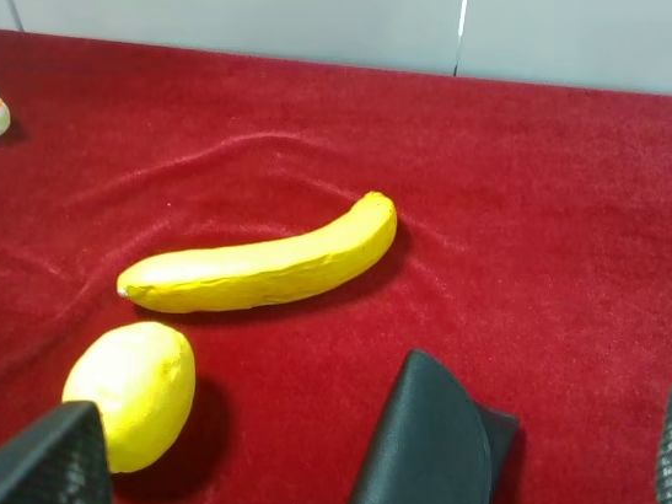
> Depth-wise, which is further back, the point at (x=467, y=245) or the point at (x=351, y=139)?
point at (x=351, y=139)
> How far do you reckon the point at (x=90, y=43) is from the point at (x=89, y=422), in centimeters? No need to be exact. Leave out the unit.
62
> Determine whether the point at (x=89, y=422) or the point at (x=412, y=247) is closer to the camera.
point at (x=89, y=422)
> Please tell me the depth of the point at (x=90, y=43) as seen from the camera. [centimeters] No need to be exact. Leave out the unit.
67
